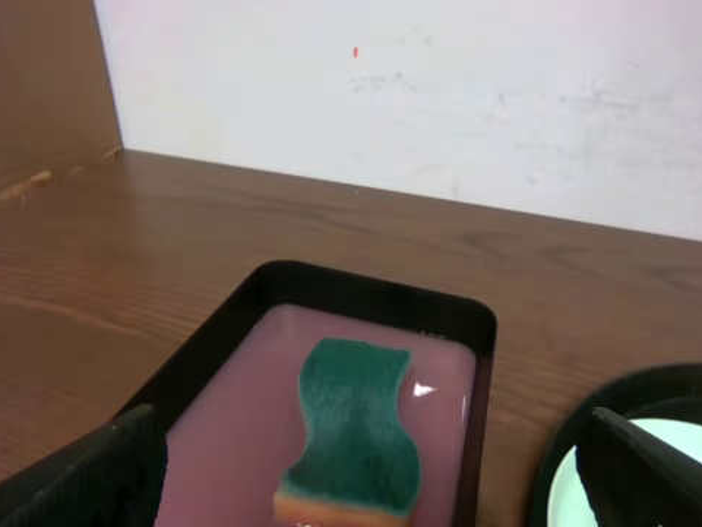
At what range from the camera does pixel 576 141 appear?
1.692ft

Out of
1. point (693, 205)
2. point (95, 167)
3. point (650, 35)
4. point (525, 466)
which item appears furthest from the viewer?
point (95, 167)

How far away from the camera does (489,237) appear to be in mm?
520

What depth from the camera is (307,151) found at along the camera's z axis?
2.041 feet

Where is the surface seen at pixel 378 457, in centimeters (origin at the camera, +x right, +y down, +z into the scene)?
(1.4, 10.1, 24.6)

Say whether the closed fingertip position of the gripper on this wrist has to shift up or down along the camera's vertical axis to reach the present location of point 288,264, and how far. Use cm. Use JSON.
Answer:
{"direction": "up", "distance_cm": 3.3}

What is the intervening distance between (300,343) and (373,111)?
12.81 inches

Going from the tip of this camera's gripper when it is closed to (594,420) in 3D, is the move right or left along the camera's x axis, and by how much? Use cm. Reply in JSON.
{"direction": "right", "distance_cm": 4.3}

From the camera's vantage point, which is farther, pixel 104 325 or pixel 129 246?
pixel 129 246

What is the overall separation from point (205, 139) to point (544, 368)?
526 mm

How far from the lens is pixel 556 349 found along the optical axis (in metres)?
0.369

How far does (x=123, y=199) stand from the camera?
57.0cm

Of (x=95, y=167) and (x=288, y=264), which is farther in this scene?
(x=95, y=167)

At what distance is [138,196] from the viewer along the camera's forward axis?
0.579 metres

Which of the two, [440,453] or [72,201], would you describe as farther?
[72,201]

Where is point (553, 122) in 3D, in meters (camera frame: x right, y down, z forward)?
(0.224, -0.156, 0.514)

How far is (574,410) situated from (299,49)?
480 mm

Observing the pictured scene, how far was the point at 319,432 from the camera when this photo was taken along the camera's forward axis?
0.260m

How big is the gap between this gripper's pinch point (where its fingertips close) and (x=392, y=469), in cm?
16.3

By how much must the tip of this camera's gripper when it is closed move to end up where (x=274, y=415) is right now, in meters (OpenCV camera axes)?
(-0.052, 0.062, 0.208)

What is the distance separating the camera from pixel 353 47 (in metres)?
0.540

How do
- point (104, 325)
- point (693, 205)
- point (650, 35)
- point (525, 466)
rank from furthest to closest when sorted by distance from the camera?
point (693, 205) > point (650, 35) > point (104, 325) > point (525, 466)

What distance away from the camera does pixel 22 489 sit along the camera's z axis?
0.063m

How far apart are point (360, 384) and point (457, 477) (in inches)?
3.01

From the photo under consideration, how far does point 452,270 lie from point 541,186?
18.4 cm

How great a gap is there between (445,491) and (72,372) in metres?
0.260

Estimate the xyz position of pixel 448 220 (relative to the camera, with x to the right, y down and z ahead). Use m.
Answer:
(0.115, -0.051, 0.555)
